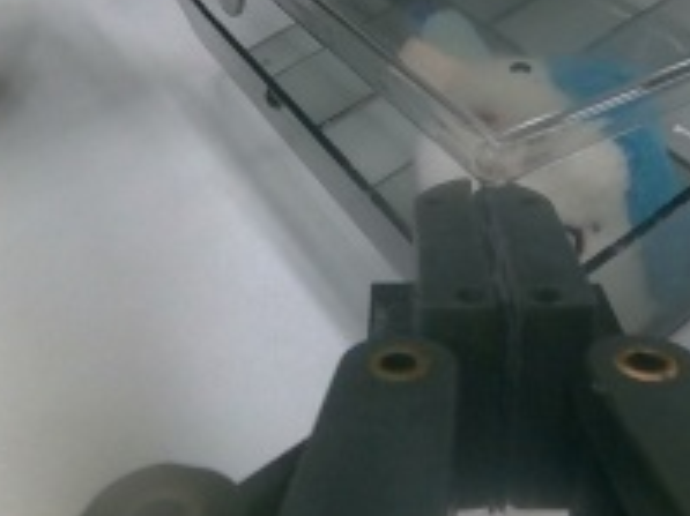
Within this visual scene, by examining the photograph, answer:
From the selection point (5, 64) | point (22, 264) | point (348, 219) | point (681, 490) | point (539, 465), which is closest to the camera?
point (681, 490)

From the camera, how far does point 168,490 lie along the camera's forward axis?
0.060 metres

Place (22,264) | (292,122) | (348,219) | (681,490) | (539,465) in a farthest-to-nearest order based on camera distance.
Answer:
(22,264)
(348,219)
(292,122)
(539,465)
(681,490)

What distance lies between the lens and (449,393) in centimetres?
6.6

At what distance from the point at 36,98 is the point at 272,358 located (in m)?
0.170

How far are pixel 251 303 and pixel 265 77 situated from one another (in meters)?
0.058

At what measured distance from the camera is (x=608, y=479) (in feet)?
0.216

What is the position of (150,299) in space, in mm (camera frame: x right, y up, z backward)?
(-52, -11, -210)

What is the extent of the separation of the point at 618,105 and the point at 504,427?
0.187ft

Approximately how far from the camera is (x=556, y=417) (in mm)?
78

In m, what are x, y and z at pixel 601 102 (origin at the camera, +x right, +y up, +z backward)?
(0.039, 0.024, -0.111)

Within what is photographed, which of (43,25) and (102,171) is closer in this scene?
(102,171)

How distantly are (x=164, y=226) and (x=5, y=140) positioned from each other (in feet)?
0.316

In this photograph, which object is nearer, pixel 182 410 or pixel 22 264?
pixel 182 410

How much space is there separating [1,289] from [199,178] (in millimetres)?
65

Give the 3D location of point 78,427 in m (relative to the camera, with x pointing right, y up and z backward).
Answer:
(-0.064, -0.041, -0.192)

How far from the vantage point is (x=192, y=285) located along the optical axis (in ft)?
0.684

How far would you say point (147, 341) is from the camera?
0.661 feet

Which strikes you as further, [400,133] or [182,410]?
[400,133]

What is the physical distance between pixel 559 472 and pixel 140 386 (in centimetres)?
13.5

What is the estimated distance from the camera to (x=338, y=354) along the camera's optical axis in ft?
0.592

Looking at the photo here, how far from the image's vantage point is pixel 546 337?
0.075 metres

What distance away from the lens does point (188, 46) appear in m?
0.285
